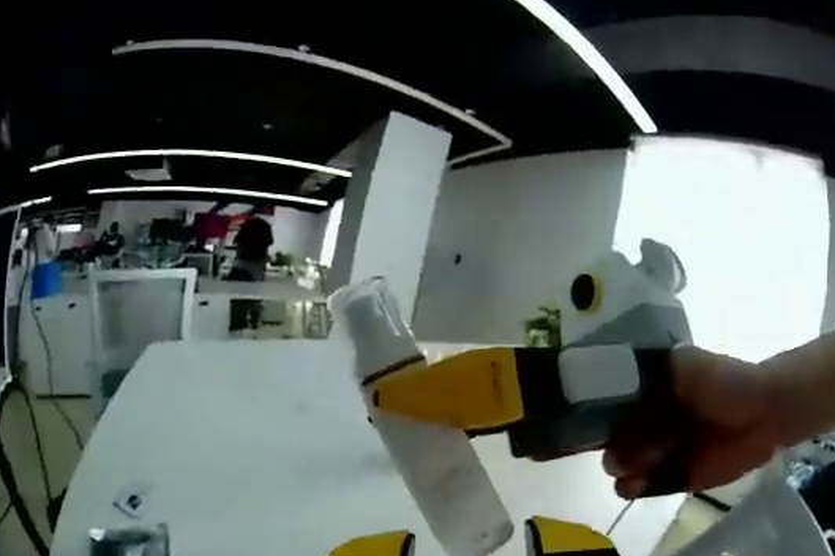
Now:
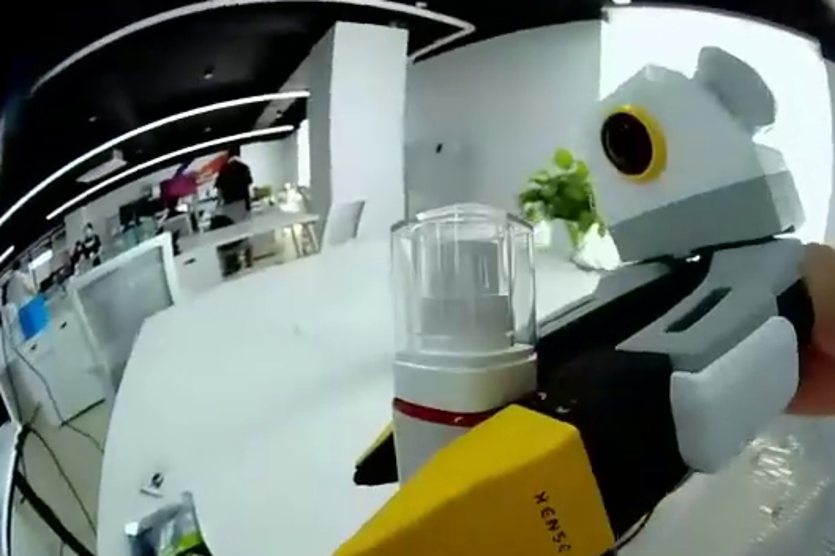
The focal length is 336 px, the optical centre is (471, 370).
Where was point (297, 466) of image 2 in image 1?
[281, 536]
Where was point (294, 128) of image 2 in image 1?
[328, 205]
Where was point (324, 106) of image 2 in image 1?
[362, 190]
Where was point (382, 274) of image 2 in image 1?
hidden
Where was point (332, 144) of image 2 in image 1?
[360, 230]
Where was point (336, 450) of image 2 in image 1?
[323, 532]
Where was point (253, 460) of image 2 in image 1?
[237, 517]
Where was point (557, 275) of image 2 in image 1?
hidden
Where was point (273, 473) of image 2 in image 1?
[256, 535]
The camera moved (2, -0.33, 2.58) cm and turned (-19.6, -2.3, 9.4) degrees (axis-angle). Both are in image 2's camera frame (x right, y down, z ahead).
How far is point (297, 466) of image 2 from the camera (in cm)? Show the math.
In image 1: (281, 536)
Lens distortion: too large to triangulate
Depth ≈ 32.1 cm
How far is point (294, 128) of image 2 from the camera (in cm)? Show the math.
In image 1: (328, 205)
Lens distortion: too large to triangulate
Depth ≈ 407.3 cm
